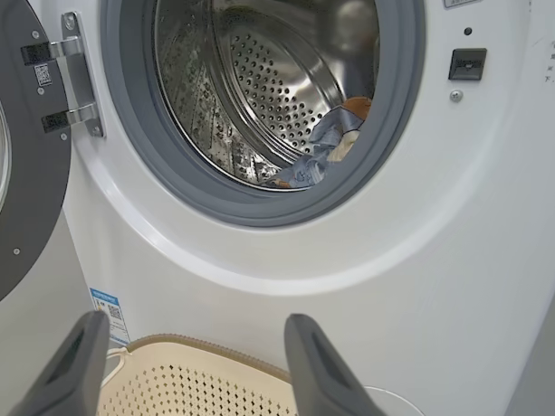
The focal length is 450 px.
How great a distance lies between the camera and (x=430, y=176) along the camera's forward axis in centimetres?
40.2

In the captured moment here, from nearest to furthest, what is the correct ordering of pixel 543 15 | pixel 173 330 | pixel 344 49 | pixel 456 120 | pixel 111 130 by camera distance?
pixel 543 15
pixel 456 120
pixel 111 130
pixel 173 330
pixel 344 49

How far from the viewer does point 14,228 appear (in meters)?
0.456

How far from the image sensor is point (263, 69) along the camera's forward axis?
0.746 m

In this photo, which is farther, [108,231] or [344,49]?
[344,49]

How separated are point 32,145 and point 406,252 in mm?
398

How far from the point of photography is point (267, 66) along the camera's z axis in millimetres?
745

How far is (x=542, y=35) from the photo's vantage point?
0.319 meters

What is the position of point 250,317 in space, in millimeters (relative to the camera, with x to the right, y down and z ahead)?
(-32, 133, 535)

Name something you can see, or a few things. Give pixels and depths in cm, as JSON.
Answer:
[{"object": "washing machine", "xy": [472, 227], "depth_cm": 38.7}, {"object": "clothes", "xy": [332, 139], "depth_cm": 56.4}]

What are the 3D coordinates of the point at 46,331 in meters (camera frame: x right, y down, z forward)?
(-0.432, 0.233, 0.760)

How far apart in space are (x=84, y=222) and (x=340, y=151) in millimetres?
354

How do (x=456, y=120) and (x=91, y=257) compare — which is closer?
(x=456, y=120)

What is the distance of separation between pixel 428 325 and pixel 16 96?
468mm

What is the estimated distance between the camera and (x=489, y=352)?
1.399 feet

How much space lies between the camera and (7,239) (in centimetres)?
45.1

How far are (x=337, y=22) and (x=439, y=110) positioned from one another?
393 millimetres

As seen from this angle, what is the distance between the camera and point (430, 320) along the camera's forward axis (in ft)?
1.434
